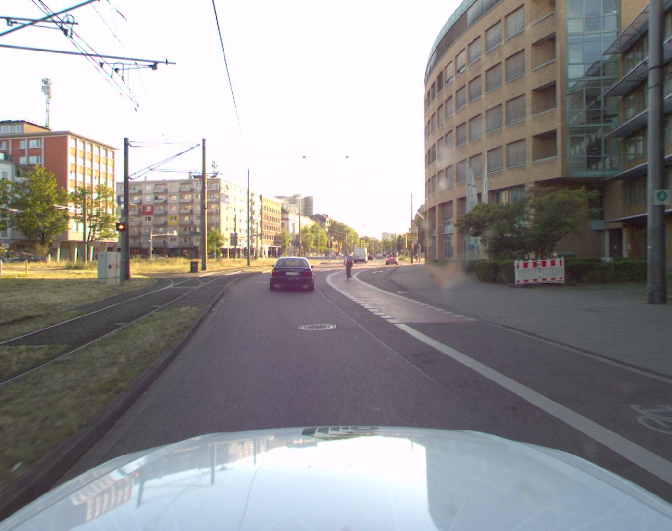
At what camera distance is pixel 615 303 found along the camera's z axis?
12375 mm

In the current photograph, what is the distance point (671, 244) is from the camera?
28540 mm

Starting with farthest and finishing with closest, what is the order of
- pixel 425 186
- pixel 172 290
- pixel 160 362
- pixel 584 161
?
pixel 425 186, pixel 584 161, pixel 172 290, pixel 160 362

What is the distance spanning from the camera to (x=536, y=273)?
18.8m

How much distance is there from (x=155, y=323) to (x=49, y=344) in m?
2.17

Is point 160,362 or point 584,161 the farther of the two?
point 584,161

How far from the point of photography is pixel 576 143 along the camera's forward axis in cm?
3739

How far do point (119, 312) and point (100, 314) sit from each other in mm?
422

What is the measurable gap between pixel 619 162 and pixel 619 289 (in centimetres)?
2325

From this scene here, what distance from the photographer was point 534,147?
35.4 metres

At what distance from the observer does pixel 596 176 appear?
35.7 meters

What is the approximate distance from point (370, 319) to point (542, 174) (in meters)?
29.4

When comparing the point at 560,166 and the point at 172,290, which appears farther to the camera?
the point at 560,166

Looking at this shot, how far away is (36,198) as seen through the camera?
66491 millimetres

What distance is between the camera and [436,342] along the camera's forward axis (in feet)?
25.0

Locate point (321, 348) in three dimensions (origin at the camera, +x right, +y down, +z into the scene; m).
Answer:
(-0.23, 1.28, 7.34)

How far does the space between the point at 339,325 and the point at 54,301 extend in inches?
323

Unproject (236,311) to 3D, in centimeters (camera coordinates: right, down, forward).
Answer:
(-253, 116, 1186)

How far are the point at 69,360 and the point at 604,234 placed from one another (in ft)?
135

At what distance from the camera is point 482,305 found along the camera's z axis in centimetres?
1325

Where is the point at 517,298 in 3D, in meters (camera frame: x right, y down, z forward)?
(5.57, 1.00, 14.33)

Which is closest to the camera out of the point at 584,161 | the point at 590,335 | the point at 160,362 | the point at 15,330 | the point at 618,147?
the point at 160,362
